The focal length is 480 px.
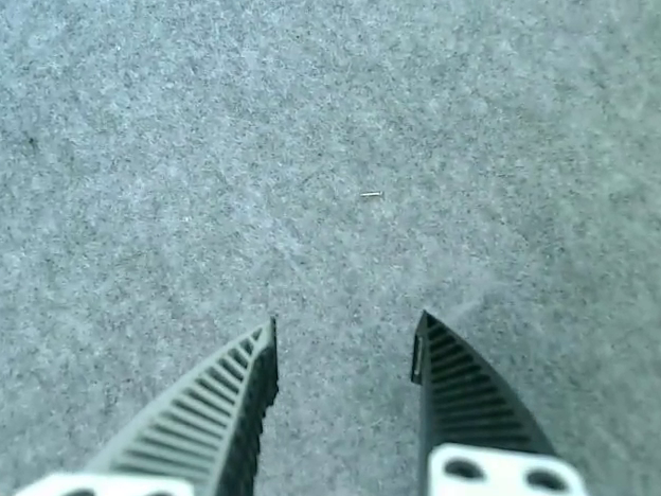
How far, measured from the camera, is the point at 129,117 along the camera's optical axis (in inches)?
8.72

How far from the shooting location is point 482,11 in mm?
234

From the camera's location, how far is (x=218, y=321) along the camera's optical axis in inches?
8.14

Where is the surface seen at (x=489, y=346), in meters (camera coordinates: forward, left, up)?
(0.208, -0.069, -0.043)

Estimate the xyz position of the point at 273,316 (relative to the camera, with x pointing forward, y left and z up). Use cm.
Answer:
(20.7, 2.5, -3.0)

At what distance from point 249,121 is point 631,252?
7.23 inches

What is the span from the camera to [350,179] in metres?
0.219

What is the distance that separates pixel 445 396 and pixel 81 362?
0.559 ft

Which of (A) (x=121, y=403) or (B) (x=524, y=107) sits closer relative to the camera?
(A) (x=121, y=403)

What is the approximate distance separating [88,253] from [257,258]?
74mm

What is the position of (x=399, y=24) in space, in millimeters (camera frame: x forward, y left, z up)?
(232, -34, 108)

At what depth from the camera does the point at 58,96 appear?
22.2cm

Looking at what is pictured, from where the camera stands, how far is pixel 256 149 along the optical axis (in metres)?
0.220

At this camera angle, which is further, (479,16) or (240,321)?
(479,16)

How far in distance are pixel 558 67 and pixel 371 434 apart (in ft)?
0.626

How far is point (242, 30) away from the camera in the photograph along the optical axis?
0.230 metres

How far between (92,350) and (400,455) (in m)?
0.138

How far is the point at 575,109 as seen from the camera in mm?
227

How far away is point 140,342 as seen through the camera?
204 mm

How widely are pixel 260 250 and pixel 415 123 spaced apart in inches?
3.68

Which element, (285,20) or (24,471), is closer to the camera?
(24,471)
